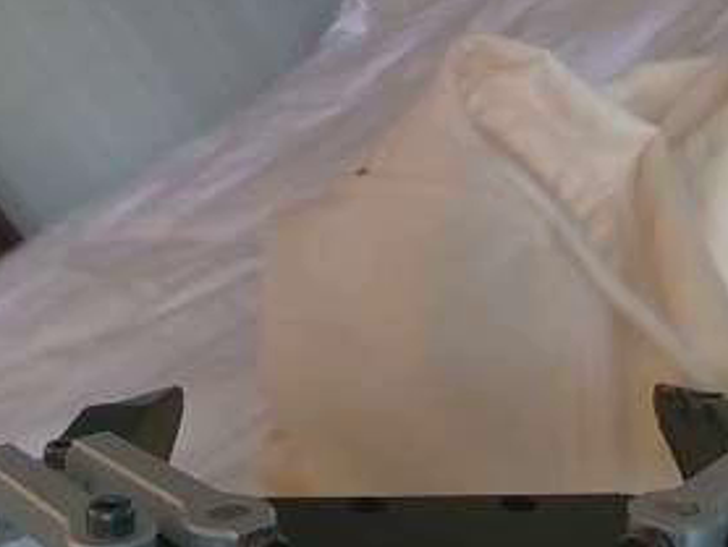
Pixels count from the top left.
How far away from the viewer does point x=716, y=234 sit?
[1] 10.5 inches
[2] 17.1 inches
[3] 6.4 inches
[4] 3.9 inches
1
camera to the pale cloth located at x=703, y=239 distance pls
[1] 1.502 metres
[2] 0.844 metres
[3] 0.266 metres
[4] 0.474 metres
3
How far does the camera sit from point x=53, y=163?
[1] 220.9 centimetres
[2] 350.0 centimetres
2
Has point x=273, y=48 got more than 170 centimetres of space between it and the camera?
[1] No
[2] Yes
2
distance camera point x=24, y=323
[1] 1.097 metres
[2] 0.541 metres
1
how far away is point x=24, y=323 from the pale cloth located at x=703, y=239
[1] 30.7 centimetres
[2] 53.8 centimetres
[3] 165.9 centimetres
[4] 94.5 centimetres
4
